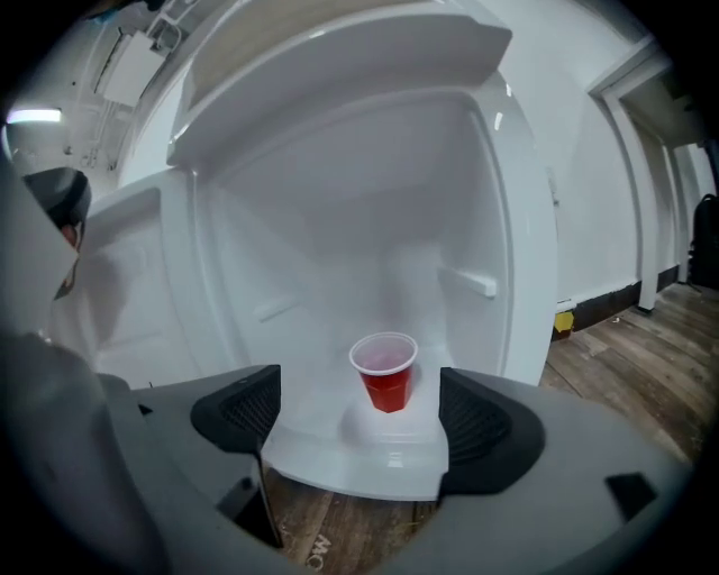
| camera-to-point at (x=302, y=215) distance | 9.7 inches. |
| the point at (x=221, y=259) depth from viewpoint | 5.3 inches. |
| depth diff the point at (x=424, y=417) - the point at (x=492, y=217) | 2.6 inches. |
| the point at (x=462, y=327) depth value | 7.3 inches. |
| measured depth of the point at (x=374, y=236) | 9.8 inches. |
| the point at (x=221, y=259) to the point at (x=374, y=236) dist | 7.8 inches. |
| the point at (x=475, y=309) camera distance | 5.7 inches. |
